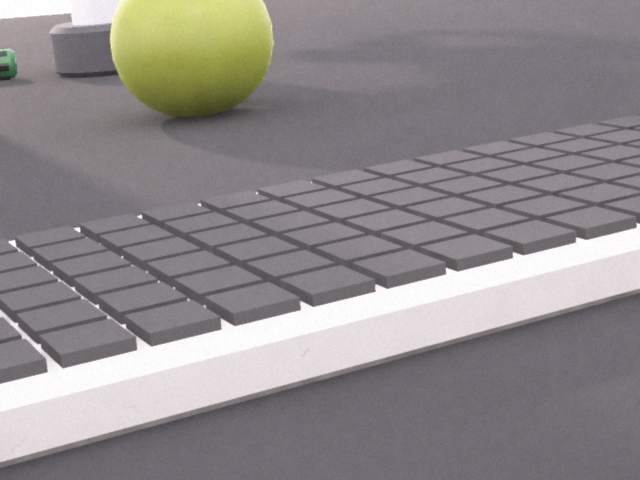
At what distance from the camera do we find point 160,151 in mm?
569

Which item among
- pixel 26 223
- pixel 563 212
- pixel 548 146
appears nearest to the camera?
pixel 563 212

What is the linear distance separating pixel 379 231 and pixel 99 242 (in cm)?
8.1

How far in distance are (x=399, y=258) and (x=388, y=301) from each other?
0.023 m

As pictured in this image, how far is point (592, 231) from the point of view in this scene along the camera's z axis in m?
0.313

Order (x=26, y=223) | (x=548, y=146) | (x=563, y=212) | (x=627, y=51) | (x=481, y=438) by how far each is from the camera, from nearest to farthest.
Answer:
(x=481, y=438), (x=563, y=212), (x=548, y=146), (x=26, y=223), (x=627, y=51)

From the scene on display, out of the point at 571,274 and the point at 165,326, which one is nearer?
the point at 165,326

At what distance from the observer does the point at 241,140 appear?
1.895ft

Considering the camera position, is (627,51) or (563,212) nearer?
(563,212)

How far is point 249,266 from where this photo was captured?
0.308 metres

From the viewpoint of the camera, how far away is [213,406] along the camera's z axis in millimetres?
263

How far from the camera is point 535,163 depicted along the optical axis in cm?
39.1

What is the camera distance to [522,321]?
29.6 centimetres

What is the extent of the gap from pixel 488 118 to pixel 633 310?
283 mm

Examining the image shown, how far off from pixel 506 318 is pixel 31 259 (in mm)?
125

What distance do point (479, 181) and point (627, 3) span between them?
727 mm

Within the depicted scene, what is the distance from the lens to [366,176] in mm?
395

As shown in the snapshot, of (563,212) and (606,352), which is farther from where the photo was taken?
(563,212)

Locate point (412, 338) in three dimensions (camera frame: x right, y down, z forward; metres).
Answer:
(0.021, 0.022, 0.282)

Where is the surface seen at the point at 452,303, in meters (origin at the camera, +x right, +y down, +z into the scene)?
(0.030, 0.014, 0.286)

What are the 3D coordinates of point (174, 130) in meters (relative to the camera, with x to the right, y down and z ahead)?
(-0.071, -0.054, 0.623)

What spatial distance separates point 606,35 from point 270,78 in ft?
0.760

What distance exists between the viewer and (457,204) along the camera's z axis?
34.8cm
